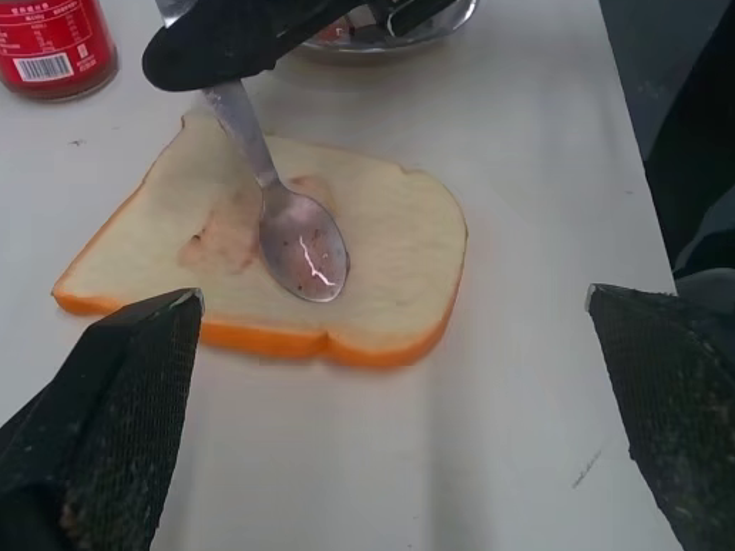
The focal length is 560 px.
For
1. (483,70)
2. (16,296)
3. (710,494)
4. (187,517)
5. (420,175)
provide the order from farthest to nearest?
(483,70), (420,175), (16,296), (187,517), (710,494)

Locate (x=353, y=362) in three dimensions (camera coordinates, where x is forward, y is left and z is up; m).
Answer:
(0.187, 0.005, -0.029)

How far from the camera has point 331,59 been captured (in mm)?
289

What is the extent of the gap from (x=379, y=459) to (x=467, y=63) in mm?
215

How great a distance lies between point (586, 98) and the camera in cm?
28.5

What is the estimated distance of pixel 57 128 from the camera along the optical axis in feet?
0.817

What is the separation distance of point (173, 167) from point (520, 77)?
0.183 metres

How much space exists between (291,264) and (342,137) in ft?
0.269

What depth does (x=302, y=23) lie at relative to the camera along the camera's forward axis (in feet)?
0.554

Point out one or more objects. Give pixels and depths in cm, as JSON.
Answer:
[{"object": "spoon", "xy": [282, 215], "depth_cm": 20.9}]

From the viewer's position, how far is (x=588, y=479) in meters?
0.172

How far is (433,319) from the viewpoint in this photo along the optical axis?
0.639ft

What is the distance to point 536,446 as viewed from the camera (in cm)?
17.7

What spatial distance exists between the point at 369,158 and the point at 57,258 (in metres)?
0.129

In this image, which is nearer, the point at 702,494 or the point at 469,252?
the point at 702,494

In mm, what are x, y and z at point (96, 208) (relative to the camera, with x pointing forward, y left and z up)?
(222, 109, 27)

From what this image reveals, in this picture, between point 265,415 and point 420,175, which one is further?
point 420,175

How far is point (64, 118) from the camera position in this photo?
253mm
